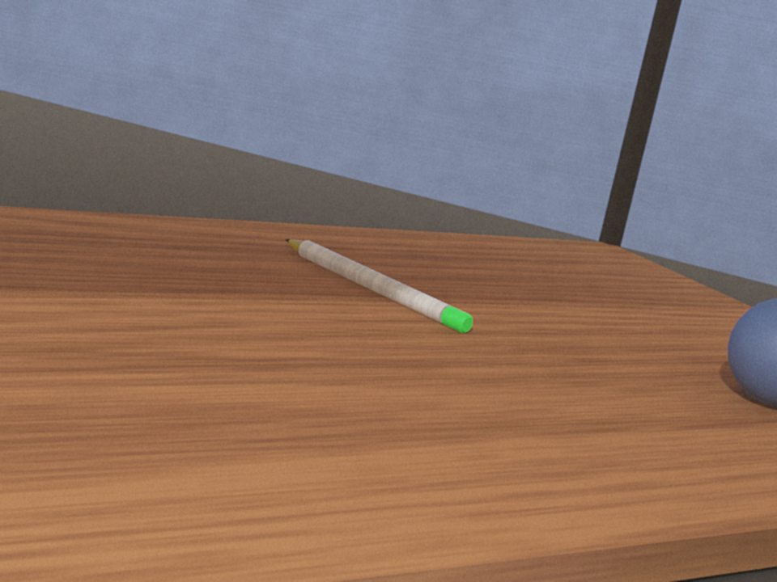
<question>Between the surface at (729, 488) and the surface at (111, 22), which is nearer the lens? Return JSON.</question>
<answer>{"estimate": "surface at (729, 488)"}</answer>
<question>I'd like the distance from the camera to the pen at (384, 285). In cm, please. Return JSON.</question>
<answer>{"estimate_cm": 45.2}</answer>
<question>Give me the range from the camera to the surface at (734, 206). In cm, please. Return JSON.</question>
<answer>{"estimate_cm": 270.1}</answer>
